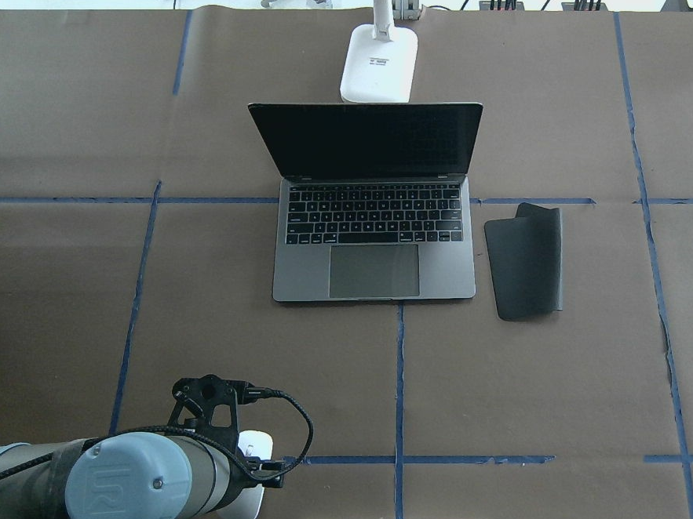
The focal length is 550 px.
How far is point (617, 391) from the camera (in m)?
0.792
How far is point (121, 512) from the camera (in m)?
0.393
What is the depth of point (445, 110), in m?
0.930
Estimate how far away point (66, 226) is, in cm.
87.2
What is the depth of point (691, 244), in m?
0.871
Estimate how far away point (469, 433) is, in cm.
76.8
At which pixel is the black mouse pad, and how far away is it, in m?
(526, 248), 0.862 m
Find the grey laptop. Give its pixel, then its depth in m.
(373, 204), 0.890 m
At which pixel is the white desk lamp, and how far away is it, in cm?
(378, 66), 96.9 cm
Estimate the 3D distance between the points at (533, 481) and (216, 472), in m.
0.436
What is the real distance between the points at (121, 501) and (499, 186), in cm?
69.1
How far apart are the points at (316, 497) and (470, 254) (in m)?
0.413
